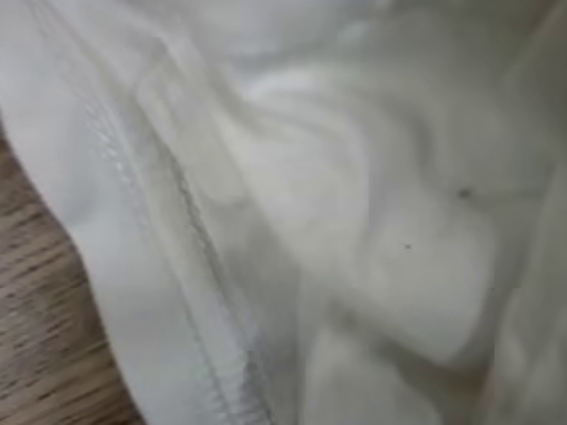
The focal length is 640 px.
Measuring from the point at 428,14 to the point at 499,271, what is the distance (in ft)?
0.147

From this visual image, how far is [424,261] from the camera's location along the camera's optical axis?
0.108 metres

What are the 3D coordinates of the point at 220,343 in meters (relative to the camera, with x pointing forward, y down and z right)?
(0.109, 0.022, -0.010)

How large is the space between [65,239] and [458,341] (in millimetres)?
68

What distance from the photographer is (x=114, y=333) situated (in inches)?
4.30

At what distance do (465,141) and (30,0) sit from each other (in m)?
0.071

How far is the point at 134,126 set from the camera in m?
0.106

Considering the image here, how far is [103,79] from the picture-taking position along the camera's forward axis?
10.6cm

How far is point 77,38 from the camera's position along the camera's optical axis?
105 mm

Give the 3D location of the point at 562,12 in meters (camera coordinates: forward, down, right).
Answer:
(0.104, -0.034, 0.047)

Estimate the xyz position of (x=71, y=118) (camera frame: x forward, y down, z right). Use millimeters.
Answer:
(106, -14, -32)

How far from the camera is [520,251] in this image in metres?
0.107

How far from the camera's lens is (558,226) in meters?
0.107

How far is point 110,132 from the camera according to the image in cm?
10.6

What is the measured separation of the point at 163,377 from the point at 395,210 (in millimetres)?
48

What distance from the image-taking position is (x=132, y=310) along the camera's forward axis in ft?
0.357

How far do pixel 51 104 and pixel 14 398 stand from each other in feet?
0.160
